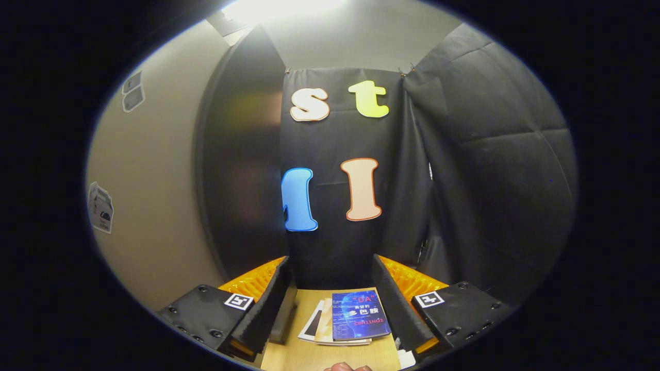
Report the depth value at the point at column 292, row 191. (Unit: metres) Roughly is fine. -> approximately 0.64 m
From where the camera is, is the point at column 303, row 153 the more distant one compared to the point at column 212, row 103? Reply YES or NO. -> YES
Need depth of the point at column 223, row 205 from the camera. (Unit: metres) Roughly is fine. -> approximately 0.22 m
